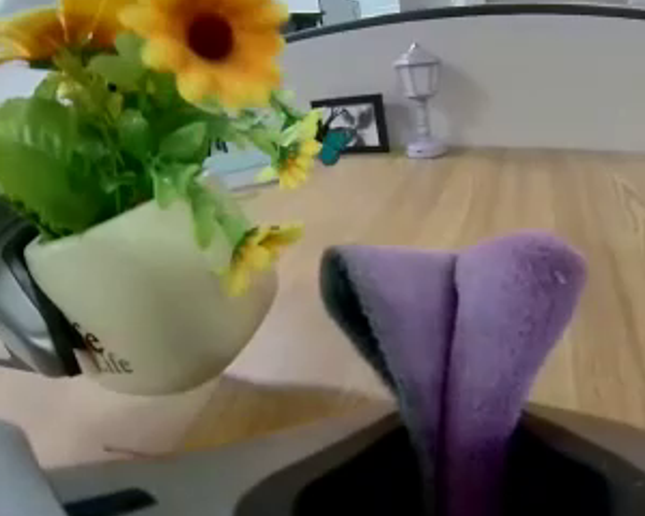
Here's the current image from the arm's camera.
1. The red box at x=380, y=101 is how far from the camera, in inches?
I can't find the red box in this picture.
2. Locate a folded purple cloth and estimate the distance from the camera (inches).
x=471, y=338, 2.7 in
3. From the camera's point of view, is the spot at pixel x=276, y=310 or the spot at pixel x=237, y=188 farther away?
Probably the spot at pixel x=237, y=188.
